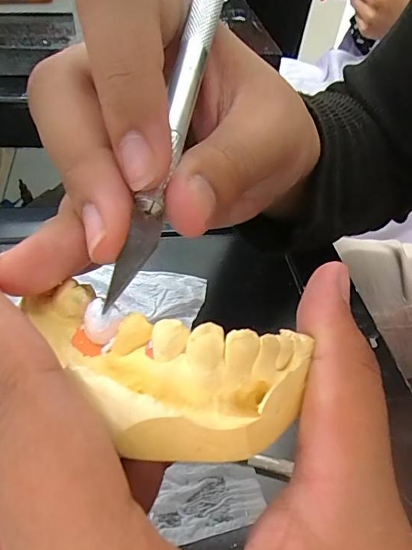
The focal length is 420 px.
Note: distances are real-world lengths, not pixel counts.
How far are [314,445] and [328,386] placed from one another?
0.038 feet

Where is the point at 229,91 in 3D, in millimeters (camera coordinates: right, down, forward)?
(7, -55, 131)

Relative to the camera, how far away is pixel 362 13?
0.57m

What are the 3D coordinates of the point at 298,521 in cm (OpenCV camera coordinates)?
(1.6, 4.3, 7.1)

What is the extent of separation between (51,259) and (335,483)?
2.72 inches

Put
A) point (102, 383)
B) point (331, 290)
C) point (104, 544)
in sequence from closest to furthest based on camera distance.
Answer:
point (104, 544) → point (102, 383) → point (331, 290)

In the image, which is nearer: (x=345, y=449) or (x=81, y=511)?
(x=81, y=511)

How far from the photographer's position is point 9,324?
0.231ft

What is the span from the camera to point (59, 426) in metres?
0.06

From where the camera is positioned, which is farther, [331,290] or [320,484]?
[331,290]

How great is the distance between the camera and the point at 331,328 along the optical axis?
91 millimetres

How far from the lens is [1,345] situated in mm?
66

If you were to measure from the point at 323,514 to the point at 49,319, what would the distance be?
64 mm

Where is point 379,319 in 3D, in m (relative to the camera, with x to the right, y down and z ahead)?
(0.154, 0.041, 0.380)

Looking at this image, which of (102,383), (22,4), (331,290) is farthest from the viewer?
(22,4)

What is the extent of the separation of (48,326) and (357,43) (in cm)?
89.9

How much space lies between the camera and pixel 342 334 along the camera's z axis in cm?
9.0

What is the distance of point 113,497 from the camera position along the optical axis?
57 millimetres

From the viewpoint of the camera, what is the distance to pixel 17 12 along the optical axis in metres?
0.31

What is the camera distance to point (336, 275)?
0.10 metres

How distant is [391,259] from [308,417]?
0.37 meters

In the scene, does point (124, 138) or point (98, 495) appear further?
point (124, 138)

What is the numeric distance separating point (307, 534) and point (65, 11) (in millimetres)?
363
